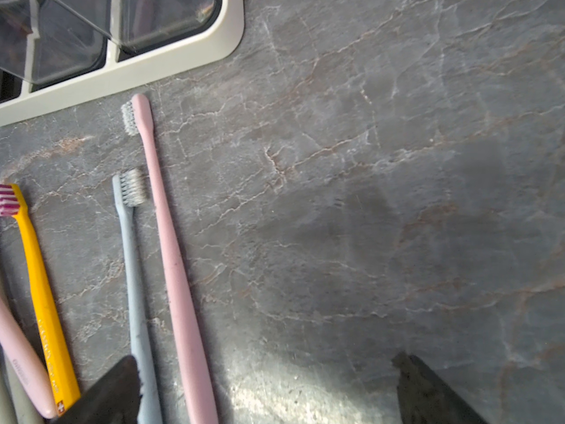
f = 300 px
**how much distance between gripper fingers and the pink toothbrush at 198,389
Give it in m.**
0.064 m

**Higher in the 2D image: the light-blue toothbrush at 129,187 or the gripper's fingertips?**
The light-blue toothbrush at 129,187

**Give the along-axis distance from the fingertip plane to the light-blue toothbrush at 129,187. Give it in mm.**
97 mm

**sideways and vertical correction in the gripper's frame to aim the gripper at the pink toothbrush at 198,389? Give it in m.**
Left 0.033 m, then down 0.048 m

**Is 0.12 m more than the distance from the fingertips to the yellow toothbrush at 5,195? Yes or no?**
No

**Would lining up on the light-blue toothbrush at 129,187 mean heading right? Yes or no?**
No

